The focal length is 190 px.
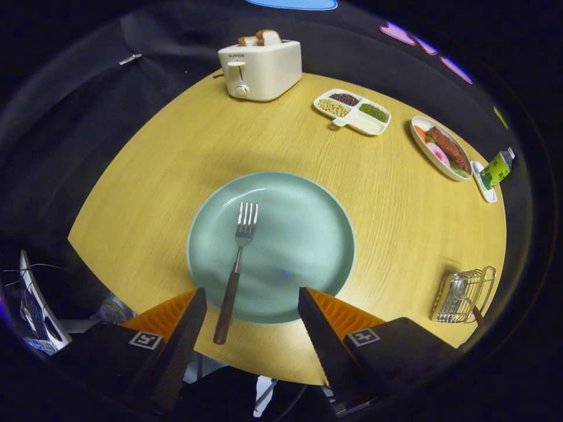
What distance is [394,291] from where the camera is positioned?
21.1 cm

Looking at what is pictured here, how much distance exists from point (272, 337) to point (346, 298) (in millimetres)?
108

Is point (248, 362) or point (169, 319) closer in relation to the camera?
point (169, 319)

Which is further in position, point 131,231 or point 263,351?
point 131,231

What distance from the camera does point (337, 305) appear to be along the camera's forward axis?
112mm

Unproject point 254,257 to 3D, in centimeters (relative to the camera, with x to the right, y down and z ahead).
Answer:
(-3.2, 6.5, 22.8)

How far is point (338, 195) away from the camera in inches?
10.75

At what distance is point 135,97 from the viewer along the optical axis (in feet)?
1.626

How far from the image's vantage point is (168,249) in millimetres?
235

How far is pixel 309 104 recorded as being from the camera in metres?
0.380

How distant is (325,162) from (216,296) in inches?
10.70

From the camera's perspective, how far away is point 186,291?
211 mm

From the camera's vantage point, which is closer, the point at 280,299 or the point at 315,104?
the point at 280,299

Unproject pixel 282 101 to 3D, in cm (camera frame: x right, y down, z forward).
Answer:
(1.5, -29.8, 38.6)

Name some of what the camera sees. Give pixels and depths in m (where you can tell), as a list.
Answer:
- pale green plate [301, 234]: 0.241 m
- fork [237, 265]: 0.218 m
- wire cutlery holder [464, 294]
- white toaster [260, 67]
- small green carton [495, 169]

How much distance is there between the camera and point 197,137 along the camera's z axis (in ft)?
1.090

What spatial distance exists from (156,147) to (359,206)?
16.10 inches

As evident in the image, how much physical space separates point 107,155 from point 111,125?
0.151m
